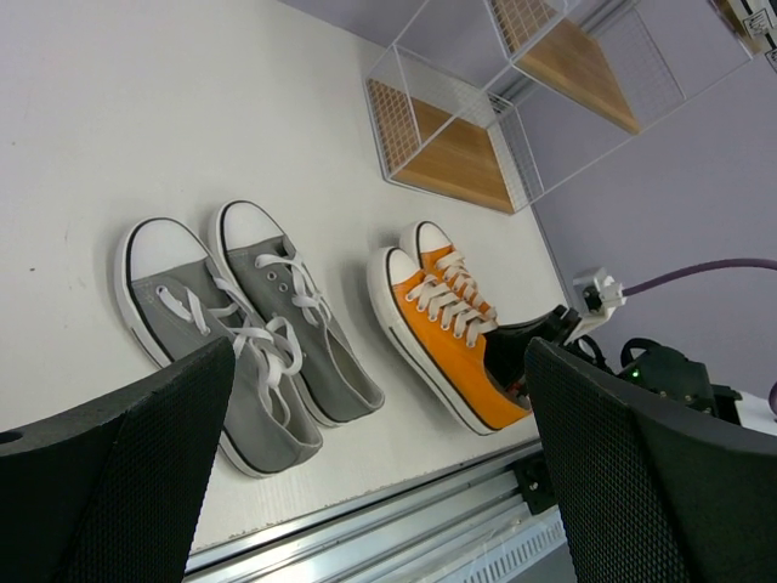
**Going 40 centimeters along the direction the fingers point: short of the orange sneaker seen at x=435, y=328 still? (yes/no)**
No.

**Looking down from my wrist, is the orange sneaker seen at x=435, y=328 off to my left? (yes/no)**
No.

